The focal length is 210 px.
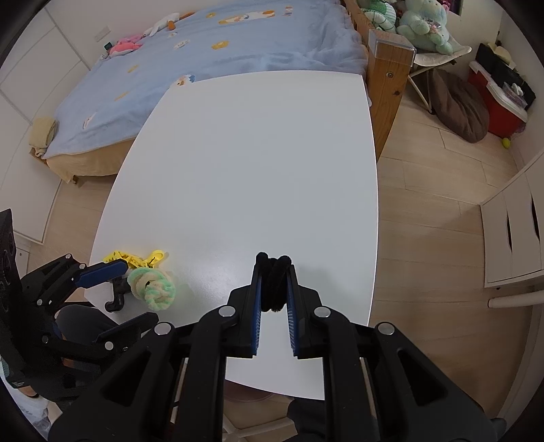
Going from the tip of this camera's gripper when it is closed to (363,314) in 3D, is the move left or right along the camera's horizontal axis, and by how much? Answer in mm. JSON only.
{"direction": "right", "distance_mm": 71}

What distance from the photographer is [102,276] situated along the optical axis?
144 millimetres

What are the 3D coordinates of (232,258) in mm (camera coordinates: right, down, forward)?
(-34, 33, 176)

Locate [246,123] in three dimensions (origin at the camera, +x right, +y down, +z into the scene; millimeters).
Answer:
(-30, -114, 227)

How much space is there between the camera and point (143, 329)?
120 millimetres

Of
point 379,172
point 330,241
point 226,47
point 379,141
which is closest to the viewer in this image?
point 330,241

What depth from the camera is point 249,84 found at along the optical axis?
0.257m

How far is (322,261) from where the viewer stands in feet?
0.531

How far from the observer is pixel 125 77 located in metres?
0.613

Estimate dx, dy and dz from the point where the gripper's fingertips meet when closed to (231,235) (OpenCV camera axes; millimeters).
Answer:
(-37, -23, 54)

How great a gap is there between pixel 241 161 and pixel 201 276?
0.120 meters

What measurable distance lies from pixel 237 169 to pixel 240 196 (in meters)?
0.031

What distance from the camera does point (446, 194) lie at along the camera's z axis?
605 millimetres

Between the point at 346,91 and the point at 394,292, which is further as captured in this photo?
the point at 394,292

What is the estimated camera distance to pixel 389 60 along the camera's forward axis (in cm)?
19.8

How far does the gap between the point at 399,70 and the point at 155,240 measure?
1.309ft

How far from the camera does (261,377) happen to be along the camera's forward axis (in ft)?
0.450

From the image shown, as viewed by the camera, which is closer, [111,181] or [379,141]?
[379,141]

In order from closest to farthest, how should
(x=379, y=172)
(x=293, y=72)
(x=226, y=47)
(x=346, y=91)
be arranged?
1. (x=346, y=91)
2. (x=293, y=72)
3. (x=226, y=47)
4. (x=379, y=172)

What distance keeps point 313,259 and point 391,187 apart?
653 millimetres

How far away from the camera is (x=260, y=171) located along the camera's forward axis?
0.656ft

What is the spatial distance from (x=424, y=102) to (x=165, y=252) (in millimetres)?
1272

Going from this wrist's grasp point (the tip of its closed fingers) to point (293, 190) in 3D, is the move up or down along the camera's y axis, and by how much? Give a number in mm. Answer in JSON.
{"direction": "up", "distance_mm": 63}

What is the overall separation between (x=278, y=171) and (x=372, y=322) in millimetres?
579

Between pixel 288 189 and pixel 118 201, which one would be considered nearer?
pixel 288 189

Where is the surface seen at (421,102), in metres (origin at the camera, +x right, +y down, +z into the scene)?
(0.796, -0.624, 0.764)

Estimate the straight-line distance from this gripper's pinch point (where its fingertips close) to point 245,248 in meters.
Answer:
0.055
